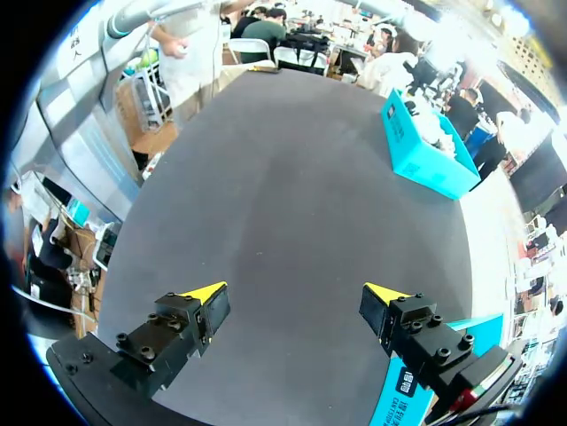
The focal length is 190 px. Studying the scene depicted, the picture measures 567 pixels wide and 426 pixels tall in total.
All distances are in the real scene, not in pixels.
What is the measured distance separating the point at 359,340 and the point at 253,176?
404mm

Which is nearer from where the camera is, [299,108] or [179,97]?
[299,108]

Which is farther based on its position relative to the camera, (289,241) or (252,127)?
(252,127)

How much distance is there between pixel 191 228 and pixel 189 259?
0.063 meters

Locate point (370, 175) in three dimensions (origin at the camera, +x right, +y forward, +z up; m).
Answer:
(0.197, 0.456, 0.113)

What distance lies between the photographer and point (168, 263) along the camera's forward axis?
292 millimetres

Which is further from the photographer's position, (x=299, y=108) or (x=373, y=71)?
(x=373, y=71)

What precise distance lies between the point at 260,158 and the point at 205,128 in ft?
0.727

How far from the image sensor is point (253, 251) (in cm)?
33.0

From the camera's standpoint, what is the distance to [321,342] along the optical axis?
0.274 meters

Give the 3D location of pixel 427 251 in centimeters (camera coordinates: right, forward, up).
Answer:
(33.2, 38.1, -8.4)

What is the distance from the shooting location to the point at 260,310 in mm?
287

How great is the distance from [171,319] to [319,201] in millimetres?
361

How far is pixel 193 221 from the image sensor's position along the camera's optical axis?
13.28 inches

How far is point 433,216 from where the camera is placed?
1.425ft

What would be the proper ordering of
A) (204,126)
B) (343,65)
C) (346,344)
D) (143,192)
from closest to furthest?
(346,344), (143,192), (204,126), (343,65)

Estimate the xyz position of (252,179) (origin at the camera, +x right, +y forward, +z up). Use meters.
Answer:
(-0.097, 0.398, 0.085)

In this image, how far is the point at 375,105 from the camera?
26.38 inches

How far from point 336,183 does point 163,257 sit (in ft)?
1.348

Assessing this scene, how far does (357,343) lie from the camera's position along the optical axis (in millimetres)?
277

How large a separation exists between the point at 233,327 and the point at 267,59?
185.4cm

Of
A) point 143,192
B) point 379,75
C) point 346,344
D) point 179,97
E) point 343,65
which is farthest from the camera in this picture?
point 343,65

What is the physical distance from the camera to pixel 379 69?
79.0 cm
